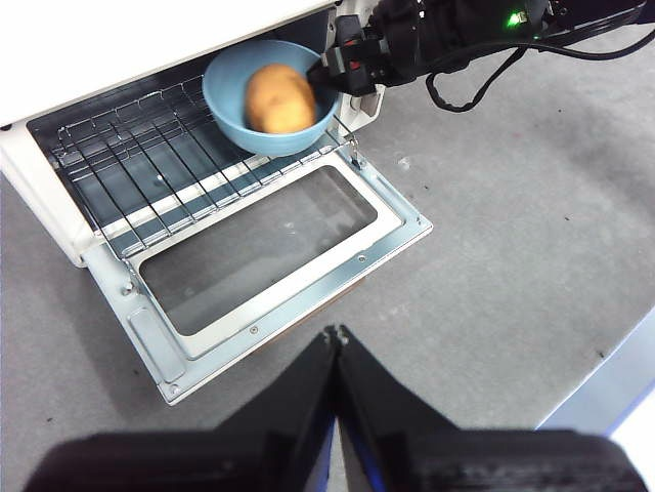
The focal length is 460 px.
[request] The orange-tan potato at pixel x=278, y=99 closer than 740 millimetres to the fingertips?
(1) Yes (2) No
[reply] (1)
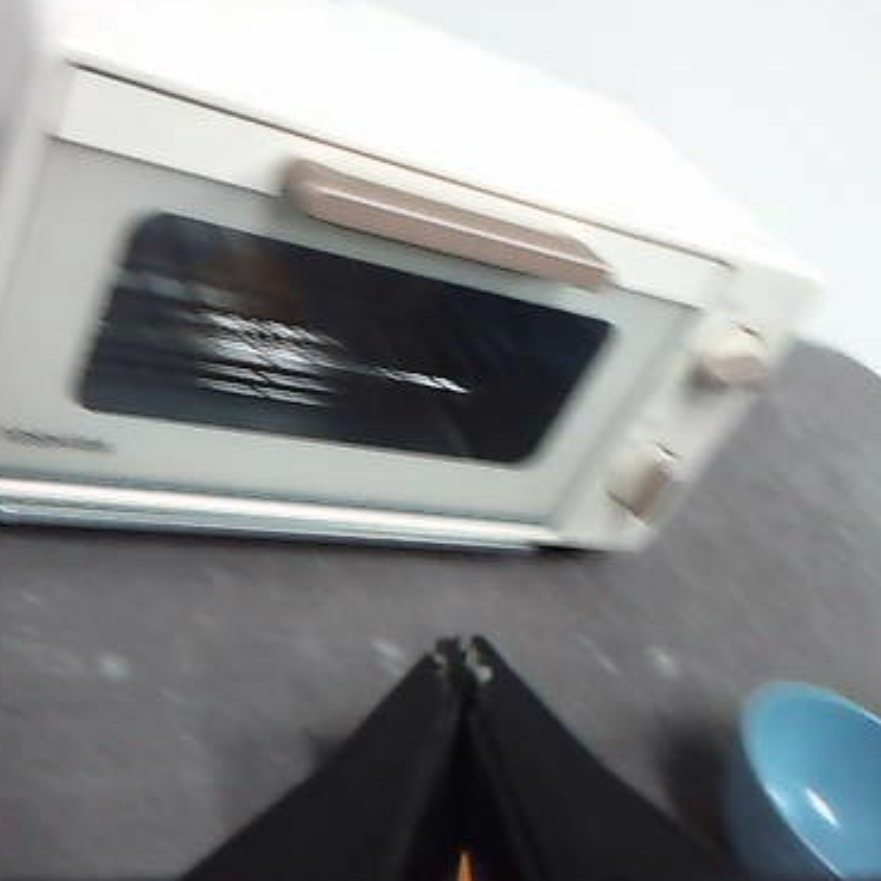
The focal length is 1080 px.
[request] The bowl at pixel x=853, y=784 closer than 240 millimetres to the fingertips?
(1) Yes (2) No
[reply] (2)
